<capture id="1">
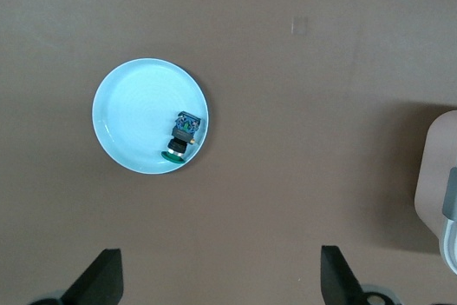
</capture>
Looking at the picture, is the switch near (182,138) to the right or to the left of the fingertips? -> left
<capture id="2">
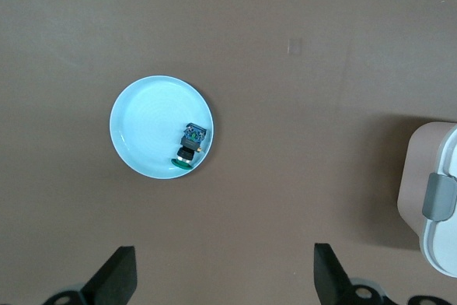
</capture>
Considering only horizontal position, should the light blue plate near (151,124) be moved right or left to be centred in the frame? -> right
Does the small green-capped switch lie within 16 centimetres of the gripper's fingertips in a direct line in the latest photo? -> No.
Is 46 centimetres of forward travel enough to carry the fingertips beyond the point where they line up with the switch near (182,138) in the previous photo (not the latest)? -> Yes.
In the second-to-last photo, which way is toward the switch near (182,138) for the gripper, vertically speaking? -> up
